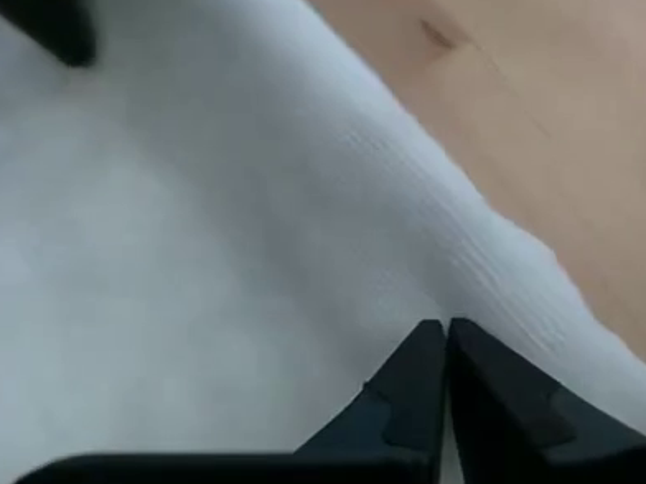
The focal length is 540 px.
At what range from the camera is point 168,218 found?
0.183m

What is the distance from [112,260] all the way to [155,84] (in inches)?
2.40

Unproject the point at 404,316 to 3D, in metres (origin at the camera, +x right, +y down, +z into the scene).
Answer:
(0.022, 0.020, 0.143)

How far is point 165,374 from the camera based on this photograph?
166mm

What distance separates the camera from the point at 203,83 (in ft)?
0.592

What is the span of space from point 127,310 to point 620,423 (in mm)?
152

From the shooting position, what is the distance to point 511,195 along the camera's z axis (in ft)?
0.533

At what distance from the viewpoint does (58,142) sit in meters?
0.205

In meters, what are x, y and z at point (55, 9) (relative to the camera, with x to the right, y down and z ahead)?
(-0.084, -0.074, 0.184)

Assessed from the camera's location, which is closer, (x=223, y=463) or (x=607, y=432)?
(x=223, y=463)

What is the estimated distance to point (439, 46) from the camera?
0.191 metres

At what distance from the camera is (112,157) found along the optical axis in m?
0.196

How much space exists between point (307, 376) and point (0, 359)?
4.08 inches

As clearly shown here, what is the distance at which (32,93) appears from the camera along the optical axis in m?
0.214

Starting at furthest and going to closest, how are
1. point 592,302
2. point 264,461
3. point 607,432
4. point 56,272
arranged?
point 56,272 → point 592,302 → point 607,432 → point 264,461

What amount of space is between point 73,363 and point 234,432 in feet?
0.197

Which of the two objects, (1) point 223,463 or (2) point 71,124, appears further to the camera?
(2) point 71,124

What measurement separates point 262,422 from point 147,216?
0.079 meters

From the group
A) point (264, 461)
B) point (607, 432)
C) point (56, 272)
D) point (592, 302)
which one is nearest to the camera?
point (264, 461)

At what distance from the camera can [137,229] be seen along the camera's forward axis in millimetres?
185

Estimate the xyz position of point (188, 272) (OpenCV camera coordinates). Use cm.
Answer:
(-4.1, 1.0, 17.5)

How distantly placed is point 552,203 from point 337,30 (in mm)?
108

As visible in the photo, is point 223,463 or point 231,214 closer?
point 223,463
